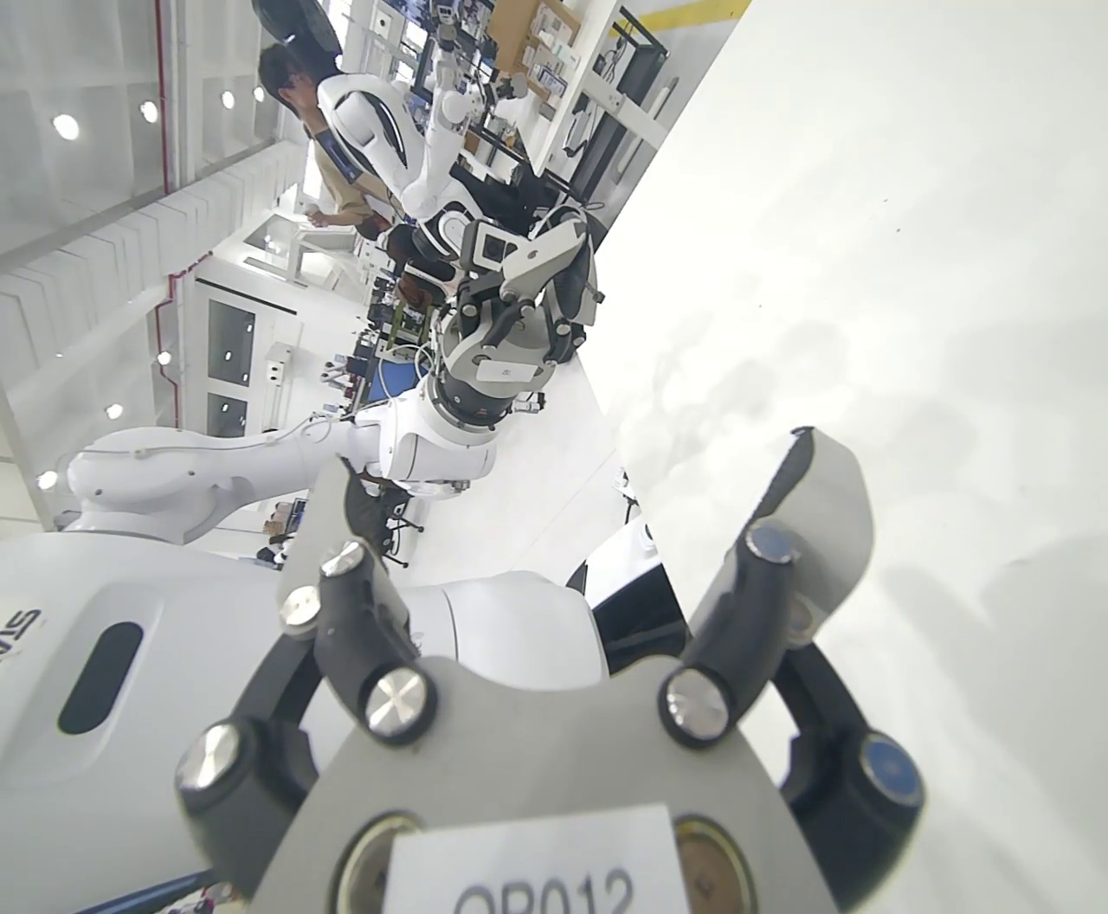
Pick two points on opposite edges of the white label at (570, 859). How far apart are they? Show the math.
Actual span ≈ 3.2 cm
Edge pixels: (391, 859), (678, 859)
Span in the image = 678 - 391 = 287 px
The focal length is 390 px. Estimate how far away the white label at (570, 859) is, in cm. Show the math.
Depth = focal length × actual span / span in the image = 390 × 3.2 / 287 = 4.3 cm
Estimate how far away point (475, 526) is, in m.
2.69
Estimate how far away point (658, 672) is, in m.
0.06
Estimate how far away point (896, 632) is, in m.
0.20
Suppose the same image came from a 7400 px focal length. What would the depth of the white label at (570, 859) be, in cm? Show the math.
Depth = focal length × actual span / span in the image = 7400 × 3.2 / 287 = 82.5 cm
